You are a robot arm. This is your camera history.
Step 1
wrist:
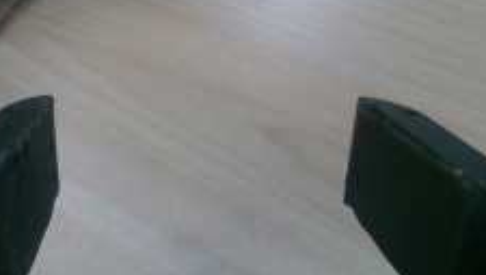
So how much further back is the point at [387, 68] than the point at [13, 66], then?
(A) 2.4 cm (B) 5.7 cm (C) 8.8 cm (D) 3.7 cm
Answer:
(D) 3.7 cm
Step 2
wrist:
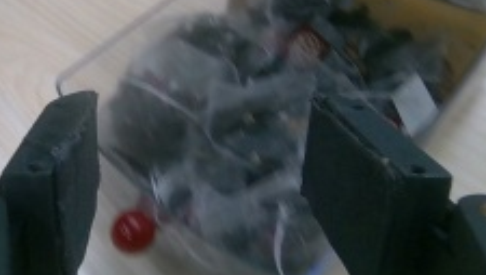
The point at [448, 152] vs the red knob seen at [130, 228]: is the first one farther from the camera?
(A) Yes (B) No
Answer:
(A) Yes
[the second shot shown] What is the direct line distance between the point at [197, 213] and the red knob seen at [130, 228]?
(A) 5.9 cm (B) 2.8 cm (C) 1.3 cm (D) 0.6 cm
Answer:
(B) 2.8 cm
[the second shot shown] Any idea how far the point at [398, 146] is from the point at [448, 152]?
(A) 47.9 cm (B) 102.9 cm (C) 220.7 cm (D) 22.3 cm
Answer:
(D) 22.3 cm
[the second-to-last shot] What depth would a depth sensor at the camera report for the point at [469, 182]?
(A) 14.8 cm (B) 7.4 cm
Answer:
(B) 7.4 cm
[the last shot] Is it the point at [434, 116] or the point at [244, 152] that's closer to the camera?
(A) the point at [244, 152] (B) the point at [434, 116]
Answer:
(A) the point at [244, 152]
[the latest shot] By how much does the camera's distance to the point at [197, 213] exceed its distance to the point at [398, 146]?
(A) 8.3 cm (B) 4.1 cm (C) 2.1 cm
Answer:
(A) 8.3 cm
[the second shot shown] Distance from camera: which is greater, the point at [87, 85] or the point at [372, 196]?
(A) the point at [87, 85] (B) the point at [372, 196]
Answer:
(A) the point at [87, 85]
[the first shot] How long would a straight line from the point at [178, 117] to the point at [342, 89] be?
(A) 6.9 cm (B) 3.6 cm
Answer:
(A) 6.9 cm
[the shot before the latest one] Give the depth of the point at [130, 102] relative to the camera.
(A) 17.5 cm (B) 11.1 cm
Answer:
(A) 17.5 cm
